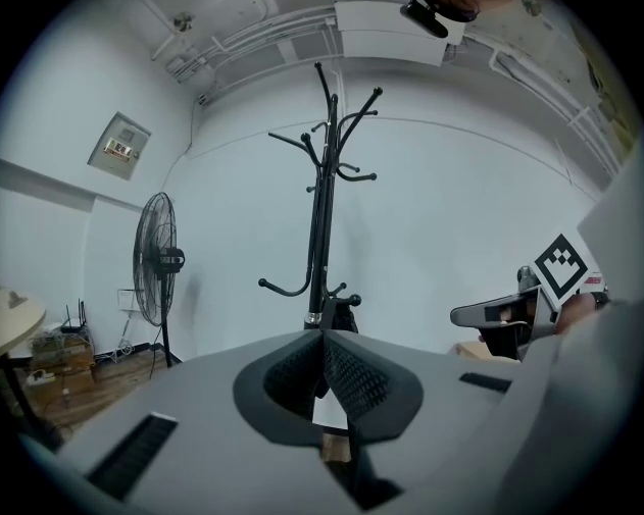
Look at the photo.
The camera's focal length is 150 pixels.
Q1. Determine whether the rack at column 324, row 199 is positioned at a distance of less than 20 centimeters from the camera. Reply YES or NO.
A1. NO

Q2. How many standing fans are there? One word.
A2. One

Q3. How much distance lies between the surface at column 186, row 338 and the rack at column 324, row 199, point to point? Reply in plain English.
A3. Straight line: 160.1 centimeters.

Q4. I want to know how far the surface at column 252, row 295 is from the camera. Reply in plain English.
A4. 88.5 centimeters from the camera.

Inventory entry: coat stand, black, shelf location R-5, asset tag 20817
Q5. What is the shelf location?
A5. The shelf location is R-5.

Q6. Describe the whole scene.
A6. A wide fisheye view shows a room with plain white walls and pipes along the ceiling. A black coat stand rises in the middle, with a black fan to its left and a gripper-like device bearing a black-and-white square marker on the right. A pale surface with dark parts fills the foreground.

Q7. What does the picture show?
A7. It shows a fisheye view of a white-walled room with a black coat stand in the center and a fan on the left.

